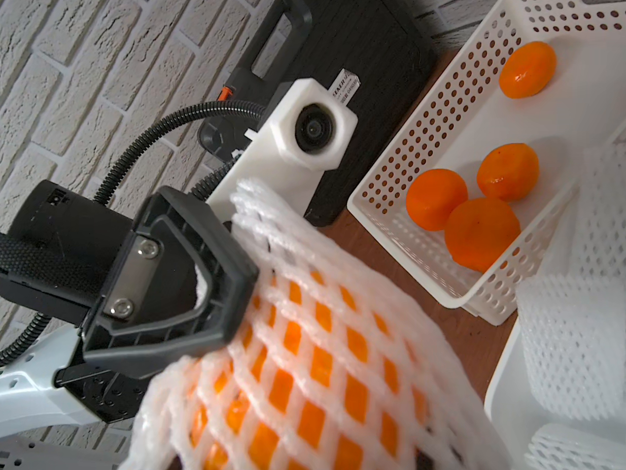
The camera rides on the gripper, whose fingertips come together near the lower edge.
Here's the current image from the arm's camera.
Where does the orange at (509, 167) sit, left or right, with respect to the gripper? Confirmed: right.
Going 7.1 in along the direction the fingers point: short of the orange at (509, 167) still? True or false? true
